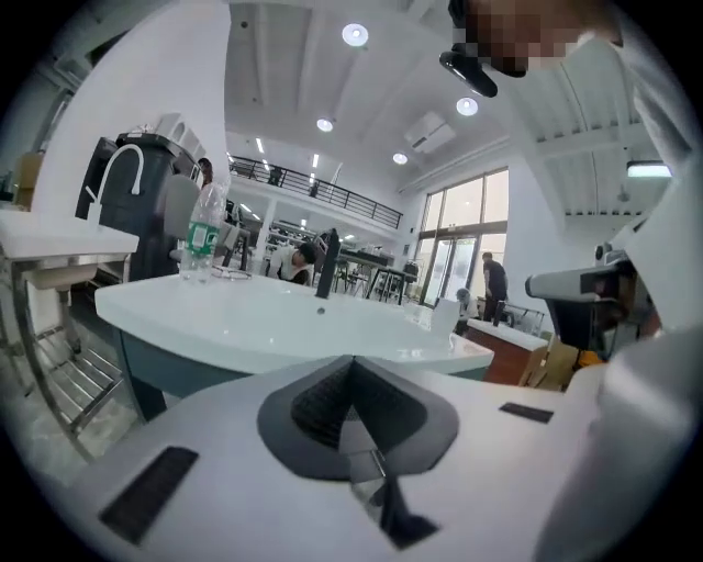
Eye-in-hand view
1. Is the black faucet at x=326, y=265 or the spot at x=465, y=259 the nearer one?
the black faucet at x=326, y=265
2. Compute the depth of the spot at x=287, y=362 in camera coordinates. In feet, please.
about 0.5 feet
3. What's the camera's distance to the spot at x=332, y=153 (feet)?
about 17.8 feet
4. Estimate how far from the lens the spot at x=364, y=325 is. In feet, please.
about 1.1 feet
